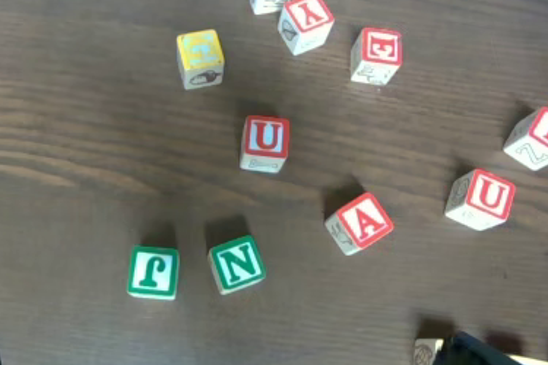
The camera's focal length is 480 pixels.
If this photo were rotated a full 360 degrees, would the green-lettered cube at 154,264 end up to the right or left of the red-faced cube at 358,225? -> left
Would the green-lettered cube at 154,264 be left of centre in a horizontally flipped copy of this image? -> no
